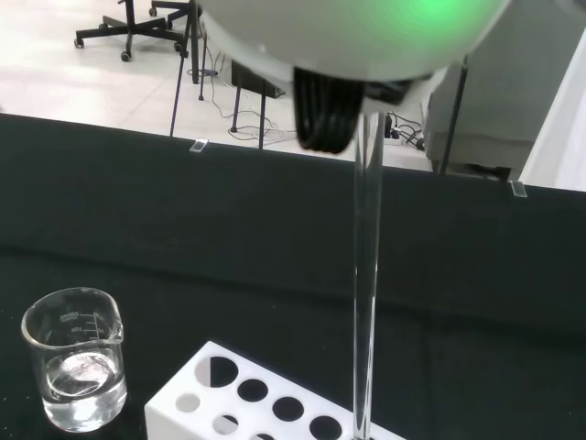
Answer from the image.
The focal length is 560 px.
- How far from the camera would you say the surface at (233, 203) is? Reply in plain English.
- The z-distance from the camera to the surface at (233, 203) is 757 mm.
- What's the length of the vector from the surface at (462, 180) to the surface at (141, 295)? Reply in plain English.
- Measured point to point, the surface at (462, 180) and the surface at (141, 295) are 523 mm apart.
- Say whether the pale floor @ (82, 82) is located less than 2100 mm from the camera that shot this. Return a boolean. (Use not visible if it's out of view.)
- false
